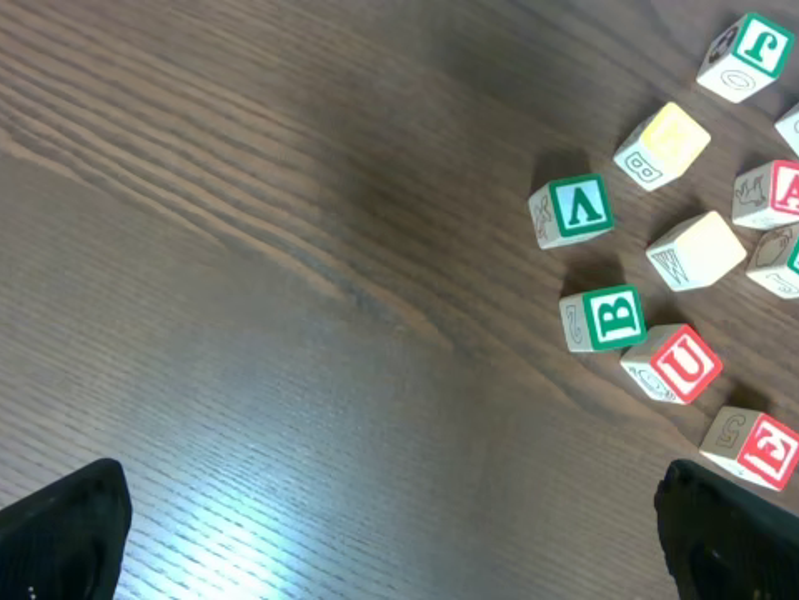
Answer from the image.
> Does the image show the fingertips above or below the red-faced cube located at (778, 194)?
below
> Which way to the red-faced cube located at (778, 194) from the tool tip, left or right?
right
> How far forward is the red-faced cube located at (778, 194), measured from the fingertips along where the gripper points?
approximately 8.4 in
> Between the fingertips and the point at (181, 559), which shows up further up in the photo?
the fingertips
